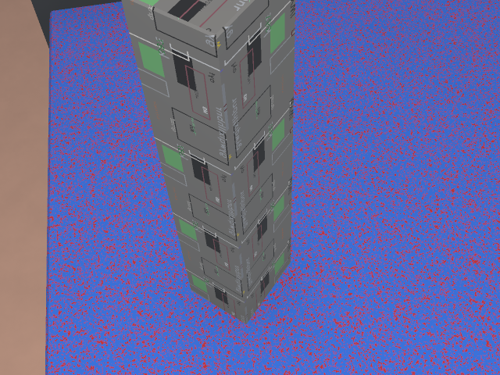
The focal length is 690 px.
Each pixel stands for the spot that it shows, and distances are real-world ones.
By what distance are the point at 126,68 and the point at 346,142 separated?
16.3 cm

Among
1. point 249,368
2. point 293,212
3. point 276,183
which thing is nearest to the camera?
point 276,183

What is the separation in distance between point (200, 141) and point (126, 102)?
223mm

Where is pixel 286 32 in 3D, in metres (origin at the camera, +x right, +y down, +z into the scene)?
(0.013, -0.054, 0.239)

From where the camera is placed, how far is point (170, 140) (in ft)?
0.861

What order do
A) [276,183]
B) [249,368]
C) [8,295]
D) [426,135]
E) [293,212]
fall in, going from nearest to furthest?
[276,183] < [249,368] < [293,212] < [426,135] < [8,295]

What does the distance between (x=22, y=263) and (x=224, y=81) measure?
3.407 feet

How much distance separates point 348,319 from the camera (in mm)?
364

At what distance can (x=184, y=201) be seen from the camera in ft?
0.972

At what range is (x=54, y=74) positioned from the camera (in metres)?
0.477

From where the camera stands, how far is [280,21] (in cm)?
23.1

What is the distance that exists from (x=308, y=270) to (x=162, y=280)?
0.268 feet

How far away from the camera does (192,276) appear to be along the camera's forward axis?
1.180 ft

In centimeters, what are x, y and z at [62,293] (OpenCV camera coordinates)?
(-10.4, 5.8, 38.0)

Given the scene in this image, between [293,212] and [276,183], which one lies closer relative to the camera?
[276,183]

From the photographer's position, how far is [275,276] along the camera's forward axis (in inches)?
14.59

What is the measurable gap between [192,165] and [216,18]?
77 millimetres

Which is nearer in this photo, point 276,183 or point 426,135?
point 276,183

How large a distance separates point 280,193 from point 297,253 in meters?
0.083

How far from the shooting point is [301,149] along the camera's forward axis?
16.97 inches

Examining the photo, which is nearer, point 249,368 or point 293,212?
point 249,368

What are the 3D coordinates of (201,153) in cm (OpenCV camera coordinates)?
(-1.8, -1.3, 25.6)

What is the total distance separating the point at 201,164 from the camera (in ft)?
0.859
